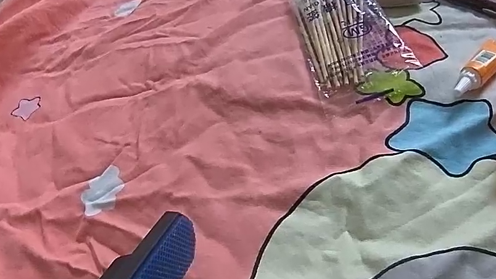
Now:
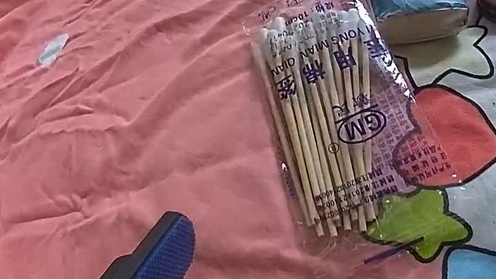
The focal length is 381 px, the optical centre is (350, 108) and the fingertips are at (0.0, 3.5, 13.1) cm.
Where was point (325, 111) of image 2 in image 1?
[335, 24]
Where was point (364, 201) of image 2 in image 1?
[357, 65]
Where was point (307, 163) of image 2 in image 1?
[322, 48]
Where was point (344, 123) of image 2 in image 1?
[346, 28]
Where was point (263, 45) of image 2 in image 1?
out of view
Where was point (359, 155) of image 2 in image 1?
[355, 43]
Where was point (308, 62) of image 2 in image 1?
[326, 2]
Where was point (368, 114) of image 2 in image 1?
[361, 24]
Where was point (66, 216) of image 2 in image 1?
[139, 94]
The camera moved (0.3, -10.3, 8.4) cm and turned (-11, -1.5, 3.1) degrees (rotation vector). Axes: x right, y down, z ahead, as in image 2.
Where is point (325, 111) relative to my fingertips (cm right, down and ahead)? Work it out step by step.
Same point in image 1: (335, 24)
Lens distortion: small
Corrected for the turn = (335, 24) rotated by (11, 1.5, -3.1) degrees = (337, -56)
Disparity in y = -56 - 111 = -167 px
Pixels from centre = -56 - 108 = -164 px
Depth = (focal length * move down - pixels from centre * move ahead) / disparity = (381 * (-10.3) - (-164) * 8.4) / (-167) = (-3924.3 - (-1377.6)) / (-167) = -2546.7 / (-167) = 15.2 cm
Right of the camera = (x - centre x) * depth / focal length = (325 - 350) * 15.2 / 381 = -1.0 cm
Down from the camera = (y - centre y) * depth / focal length = (111 - 108) * 15.2 / 381 = 0.1 cm
Offset = (right, down, depth) - fingertips = (-1.0, 0.1, 15.2) - (0.0, 3.5, 13.1) = (-1.0, -3.4, 2.1) cm
Between the fingers? no
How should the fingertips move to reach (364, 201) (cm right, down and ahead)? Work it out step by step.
Same point in image 1: (357, 65)
Lens distortion: small
Corrected for the turn = (357, 65) rotated by (11, 1.5, -3.1) degrees = (363, -12)
Disparity in y = -12 - 201 = -213 px
Pixels from centre = -12 - 108 = -120 px
Depth = (focal length * move down - pixels from centre * move ahead) / disparity = (381 * (-10.3) - (-120) * 8.4) / (-213) = (-3924.3 - (-1008)) / (-213) = -2916.3 / (-213) = 13.7 cm
Right of the camera = (x - centre x) * depth / focal length = (364 - 350) * 13.7 / 381 = 0.5 cm
Down from the camera = (y - centre y) * depth / focal length = (201 - 108) * 13.7 / 381 = 3.3 cm
Offset = (right, down, depth) - fingertips = (0.5, 3.3, 13.7) - (0.0, 3.5, 13.1) = (0.5, -0.2, 0.6) cm
Between the fingers? maybe
